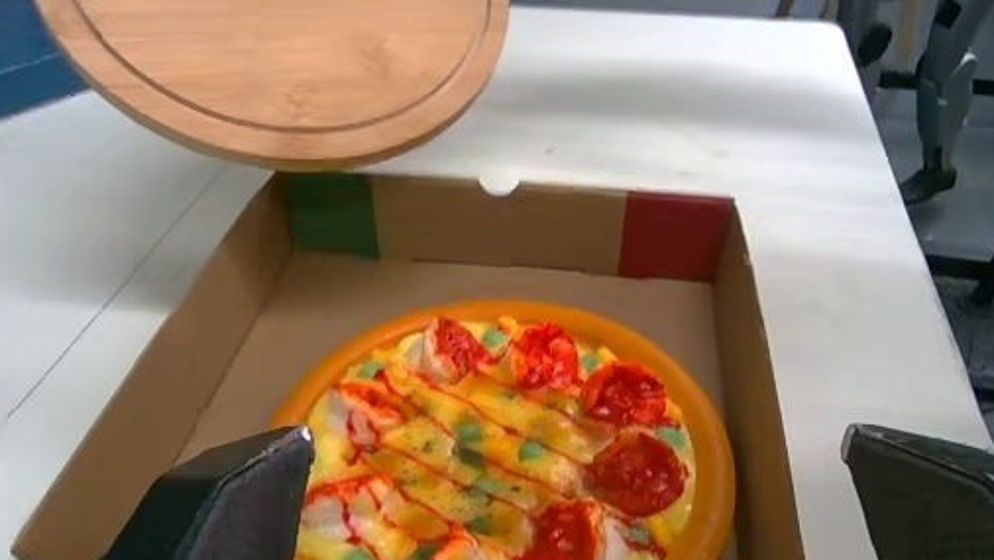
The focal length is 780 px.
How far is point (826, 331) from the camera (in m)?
0.363
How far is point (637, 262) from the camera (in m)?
0.378
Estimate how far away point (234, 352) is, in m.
0.345
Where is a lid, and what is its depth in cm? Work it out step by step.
Pixel: (299, 38)
Edges: (55, 37), (503, 37)
Span in the image = 503 - 55 = 448 px
Actual span ≈ 18.6 cm
Depth = focal length × actual span / span in the image = 780 × 18.6 / 448 = 32.4 cm
